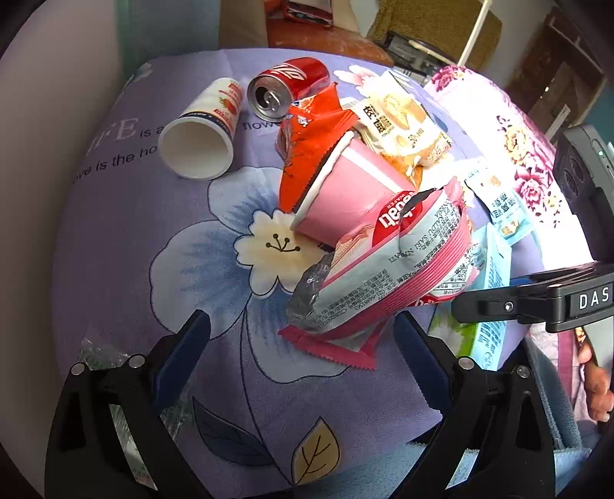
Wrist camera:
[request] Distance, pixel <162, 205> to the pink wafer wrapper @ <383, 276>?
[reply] About 6.3 inches.
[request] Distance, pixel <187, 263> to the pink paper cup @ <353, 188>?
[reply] About 4.4 inches.
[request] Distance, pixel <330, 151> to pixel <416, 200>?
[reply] About 2.3 inches.
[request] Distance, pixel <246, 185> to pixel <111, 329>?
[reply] About 5.7 inches.
